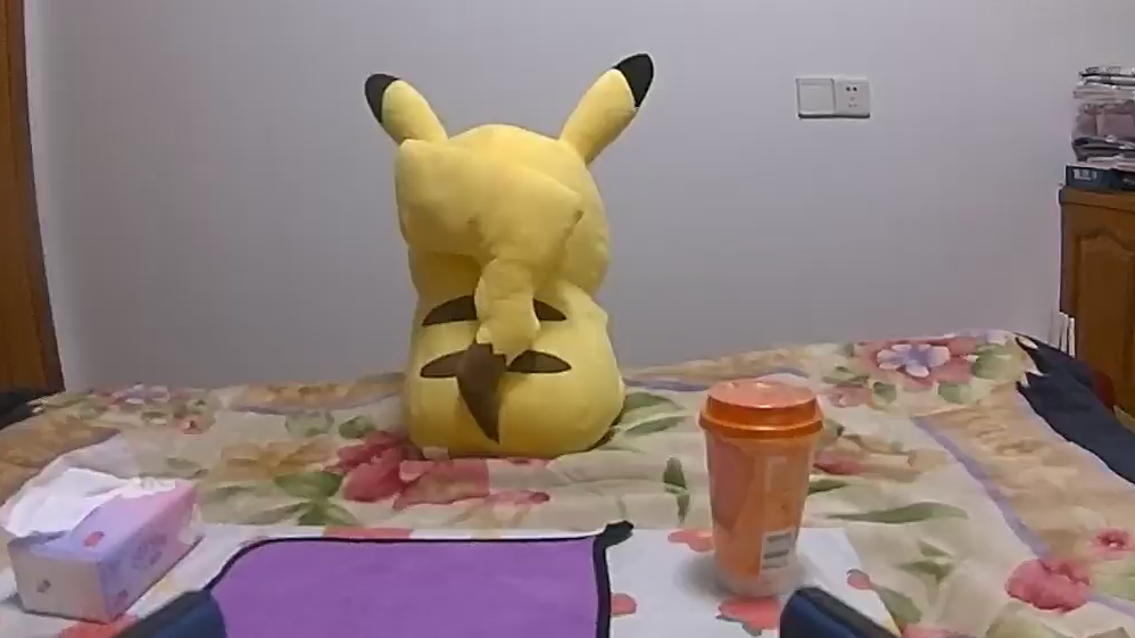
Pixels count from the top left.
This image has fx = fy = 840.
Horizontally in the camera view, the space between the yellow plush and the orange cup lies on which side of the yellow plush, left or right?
Right.
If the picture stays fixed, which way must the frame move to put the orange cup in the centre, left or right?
Right.
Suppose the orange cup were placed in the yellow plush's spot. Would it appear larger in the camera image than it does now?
No.
